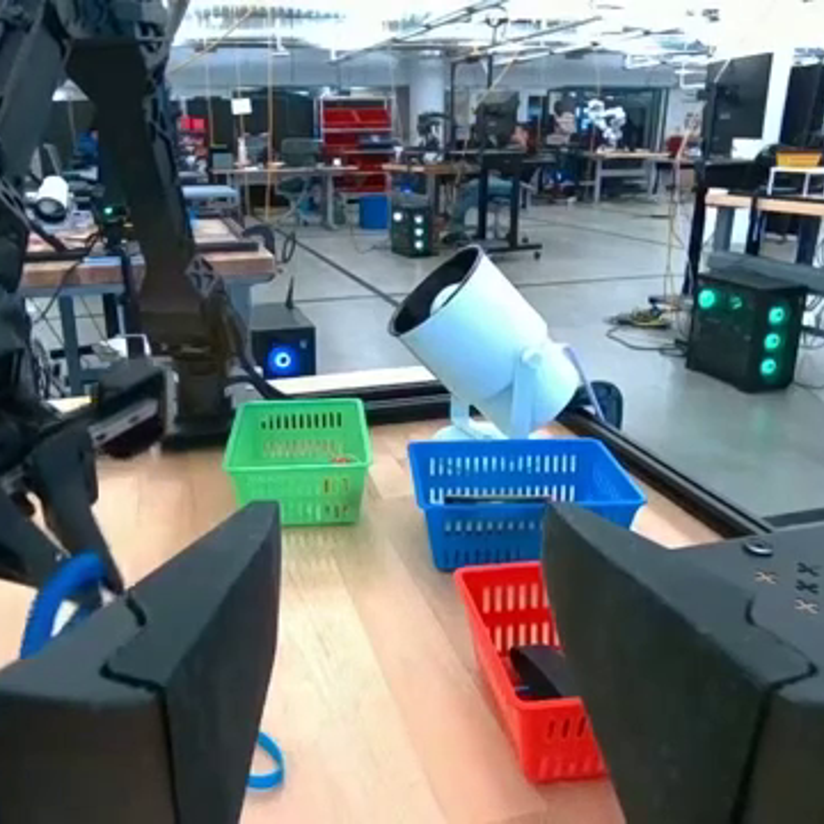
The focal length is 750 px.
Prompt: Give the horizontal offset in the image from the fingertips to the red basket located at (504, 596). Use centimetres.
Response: 7.5 centimetres to the right to line up with the red basket located at (504, 596).

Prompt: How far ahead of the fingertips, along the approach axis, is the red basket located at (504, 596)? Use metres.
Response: That'd be 0.261 metres.

